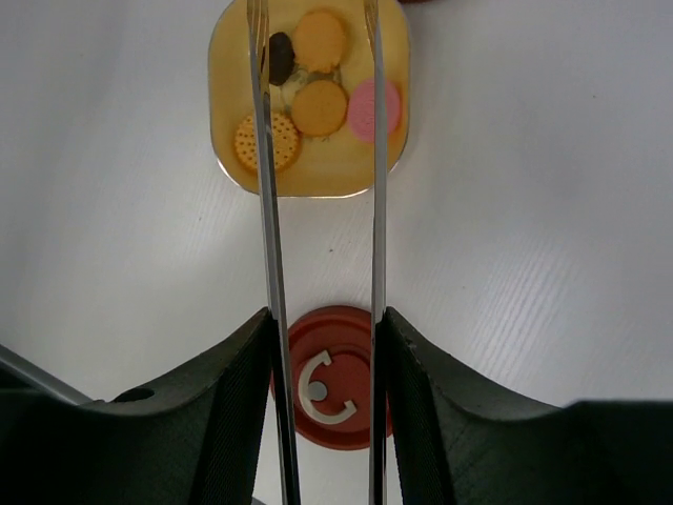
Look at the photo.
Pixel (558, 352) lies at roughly 30.2 cm from the camera.
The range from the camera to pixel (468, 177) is 29.8 cm.
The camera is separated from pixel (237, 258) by 34.8 cm.
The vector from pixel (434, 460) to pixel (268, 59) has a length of 30.0 cm.
